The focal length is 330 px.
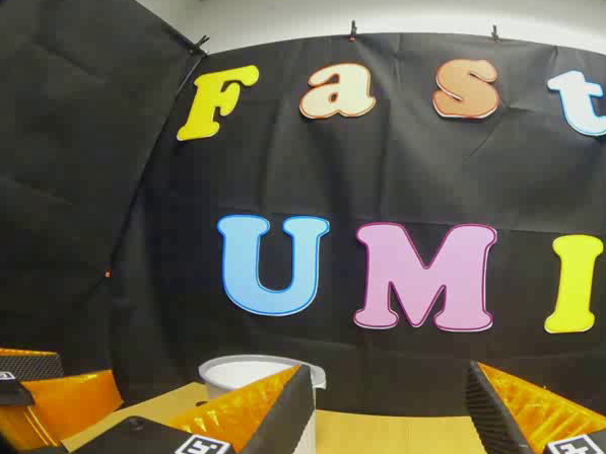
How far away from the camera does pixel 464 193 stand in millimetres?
707

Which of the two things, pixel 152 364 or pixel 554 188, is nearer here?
pixel 554 188

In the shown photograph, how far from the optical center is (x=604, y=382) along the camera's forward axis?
489 millimetres

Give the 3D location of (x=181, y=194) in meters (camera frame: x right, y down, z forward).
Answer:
(-0.387, -0.113, 0.966)

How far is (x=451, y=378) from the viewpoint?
65.4 cm

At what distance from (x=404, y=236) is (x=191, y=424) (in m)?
0.710

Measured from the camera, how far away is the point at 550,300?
0.592m

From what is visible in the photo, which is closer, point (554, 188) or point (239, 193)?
point (554, 188)

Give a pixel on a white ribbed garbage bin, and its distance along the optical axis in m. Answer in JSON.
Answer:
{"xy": [237, 375], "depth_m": 0.552}

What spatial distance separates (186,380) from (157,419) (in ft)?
1.039

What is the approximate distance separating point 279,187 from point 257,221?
0.383 ft

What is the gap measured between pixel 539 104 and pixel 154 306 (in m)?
1.365

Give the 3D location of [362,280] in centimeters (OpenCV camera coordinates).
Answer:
(14.1, 14.6, 76.0)

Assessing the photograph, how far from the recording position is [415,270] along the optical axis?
71.5 centimetres

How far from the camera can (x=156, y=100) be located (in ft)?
3.111

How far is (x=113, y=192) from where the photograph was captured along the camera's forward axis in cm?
85.7

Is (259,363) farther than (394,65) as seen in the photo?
No

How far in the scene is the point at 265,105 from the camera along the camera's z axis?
0.938 metres
